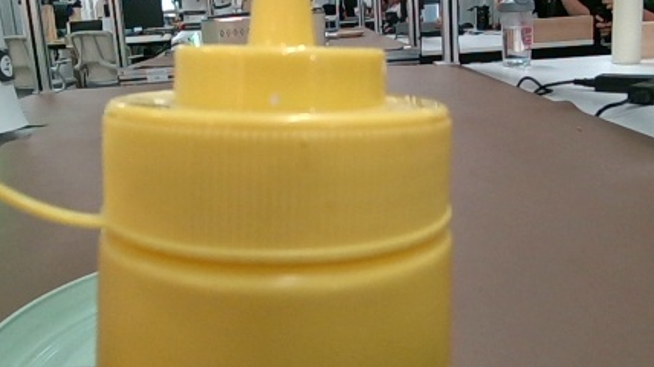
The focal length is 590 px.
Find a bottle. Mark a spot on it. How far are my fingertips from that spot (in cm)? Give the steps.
Where the fingertips would meet: at (294, 334), depth ≈ 16.4 cm
Bottle: at (278, 269), depth ≈ 8.2 cm
Ahead = object depth - fingertip depth = 8.2 - 16.4 = -8.2 cm
Right of the fingertips ≈ 0.3 cm
Down from the fingertips ≈ -3.9 cm
Total distance = √(ahead² + right² + down²) = √((-8.2)² + 0.3² + (-3.9)²) = 9.1 cm
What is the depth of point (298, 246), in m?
0.082
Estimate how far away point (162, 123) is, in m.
0.083
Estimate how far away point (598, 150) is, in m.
0.695
